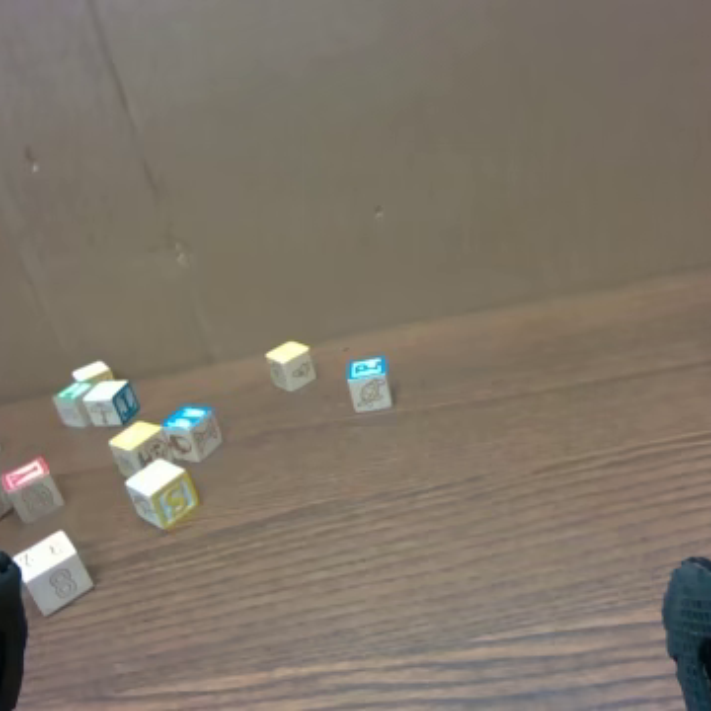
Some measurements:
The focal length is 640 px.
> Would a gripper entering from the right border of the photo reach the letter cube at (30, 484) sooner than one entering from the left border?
no
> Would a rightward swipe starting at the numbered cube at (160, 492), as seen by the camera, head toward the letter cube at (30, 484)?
no
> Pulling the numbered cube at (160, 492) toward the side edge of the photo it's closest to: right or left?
left
